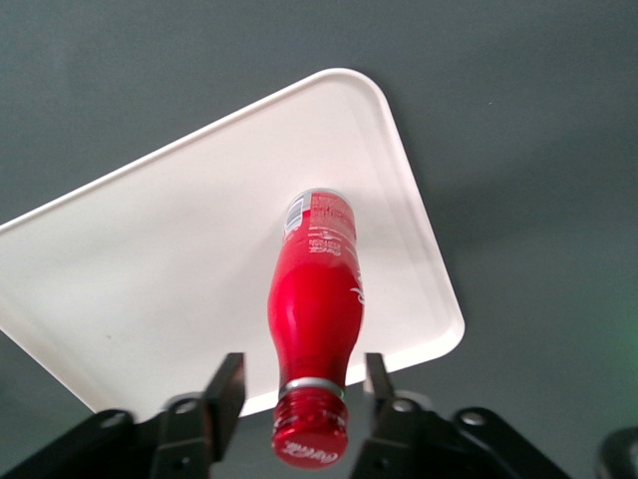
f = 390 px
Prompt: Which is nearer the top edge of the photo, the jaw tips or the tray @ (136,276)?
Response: the tray @ (136,276)

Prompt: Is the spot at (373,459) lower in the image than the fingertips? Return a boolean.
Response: true

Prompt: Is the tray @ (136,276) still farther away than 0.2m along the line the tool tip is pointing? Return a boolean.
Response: false

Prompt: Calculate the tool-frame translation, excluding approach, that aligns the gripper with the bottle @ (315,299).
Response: 0.6cm right, 2.8cm up

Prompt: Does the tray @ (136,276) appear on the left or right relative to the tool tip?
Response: left

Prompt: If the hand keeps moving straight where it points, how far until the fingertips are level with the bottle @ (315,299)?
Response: 0.6cm

